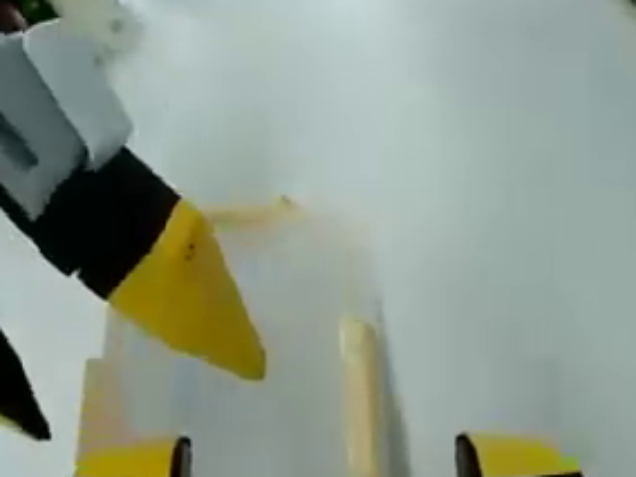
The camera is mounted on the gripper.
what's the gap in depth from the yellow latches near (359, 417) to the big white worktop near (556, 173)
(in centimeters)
Approximately 3.4 cm.
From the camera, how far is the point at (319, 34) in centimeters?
Approximately 37.8 cm.
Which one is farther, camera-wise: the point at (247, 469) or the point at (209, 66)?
The point at (209, 66).
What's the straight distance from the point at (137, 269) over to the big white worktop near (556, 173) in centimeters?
Approximately 22.6 cm.
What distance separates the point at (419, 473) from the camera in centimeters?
Approximately 18.4 cm.
